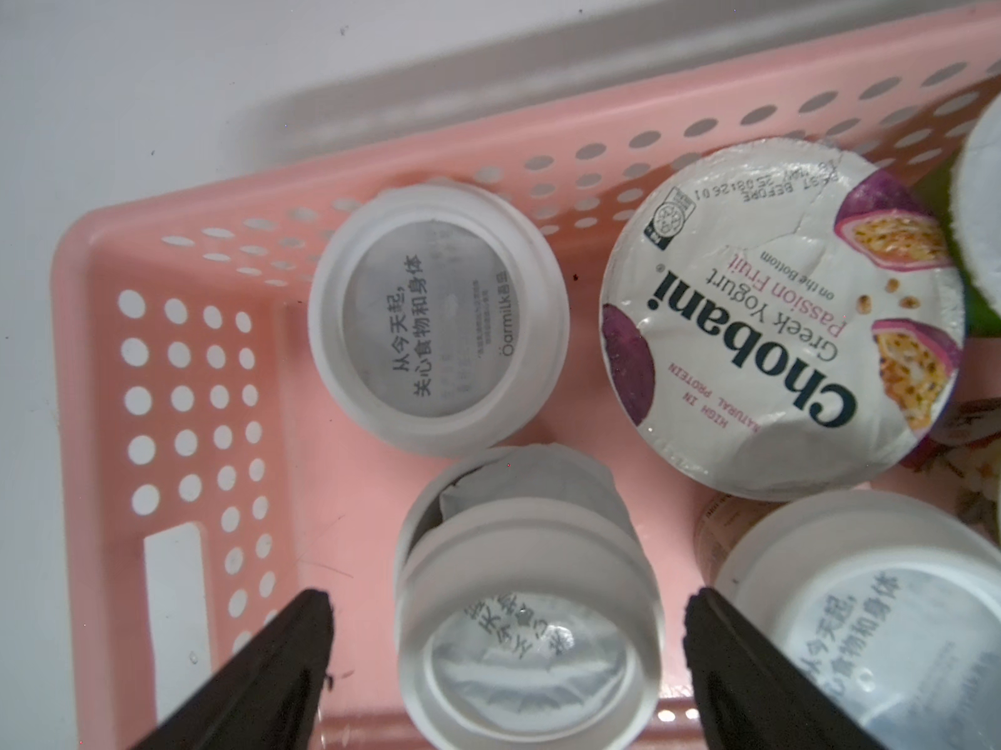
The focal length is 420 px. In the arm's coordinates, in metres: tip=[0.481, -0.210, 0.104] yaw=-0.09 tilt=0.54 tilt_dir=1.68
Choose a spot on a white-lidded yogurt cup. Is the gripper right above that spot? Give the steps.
White-lidded yogurt cup: at (525, 624)
Where the gripper would land: (509, 604)
Gap right in the image ≈ 0.003 m
Gap up in the image ≈ -0.007 m
Image right, in the arm's axes = (cos(yaw), sin(yaw)) = (cos(-0.09), sin(-0.09)) = (0.996, -0.090)
Image up, in the arm's axes = (-sin(yaw), cos(yaw)) = (0.090, 0.996)
Move = gap right * image right + gap up * image up = 0.003 * (0.996, -0.090) + (-0.007) * (0.090, 0.996) = (0.002, -0.007) m
Target = tip + move = (0.481, -0.210) + (0.002, -0.007) = (0.483, -0.217) m
Length of the move = sqrt(0.002^2 + (-0.007)^2) = 0.007 m
Lined up (within 0.02 m)? 0.007 < 0.02, so yes
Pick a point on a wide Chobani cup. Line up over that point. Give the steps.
Wide Chobani cup: at (779, 317)
Where the gripper would land: (509, 604)
Gap right in the image ≈ 0.074 m
Gap up in the image ≈ 0.064 m
Image right, in the arm's axes = (cos(yaw), sin(yaw)) = (cos(-0.09), sin(-0.09)) = (0.996, -0.090)
Image up, in the arm's axes = (-sin(yaw), cos(yaw)) = (0.090, 0.996)
Move = gap right * image right + gap up * image up = 0.074 * (0.996, -0.090) + 0.064 * (0.090, 0.996) = (0.079, 0.057) m
Target = tip + move = (0.481, -0.210) + (0.079, 0.057) = (0.560, -0.153) m
Length of the move = sqrt(0.079^2 + 0.057^2) = 0.097 m
Lined up to begin with (within 0.02 m)? 0.097 >= 0.02, so no
